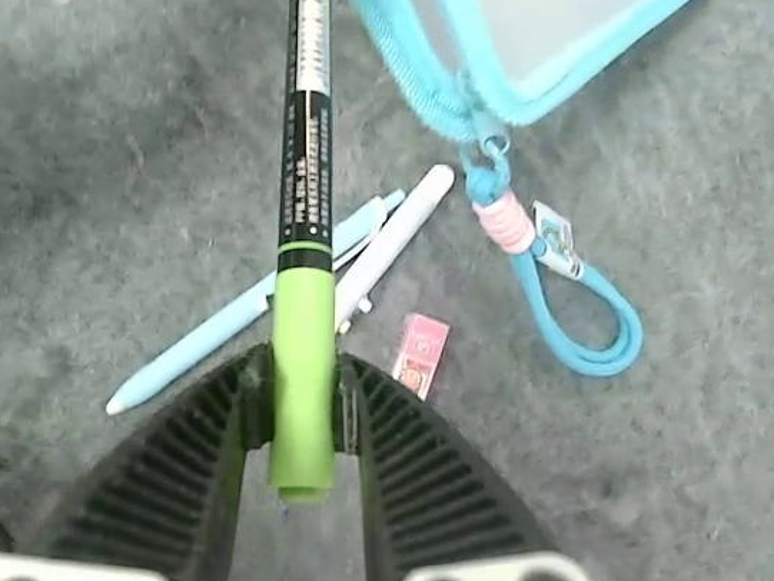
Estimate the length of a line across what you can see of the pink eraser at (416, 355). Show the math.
Actual size ≈ 1.6 cm
Opposite edges: (400, 350), (438, 362)
Size in pixels = √((438 − 400)² + (362 − 350)²) = 40 px
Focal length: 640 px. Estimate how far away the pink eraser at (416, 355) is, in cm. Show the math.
Distance = focal length × actual size / size in pixels = 640 × 1.6 / 40 = 25.6 cm
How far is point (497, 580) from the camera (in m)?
0.074
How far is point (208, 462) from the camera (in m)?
0.098
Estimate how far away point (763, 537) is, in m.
0.301
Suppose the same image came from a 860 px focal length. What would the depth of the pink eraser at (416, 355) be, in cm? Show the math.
Distance = focal length × actual size / size in pixels = 860 × 1.6 / 40 = 34.4 cm
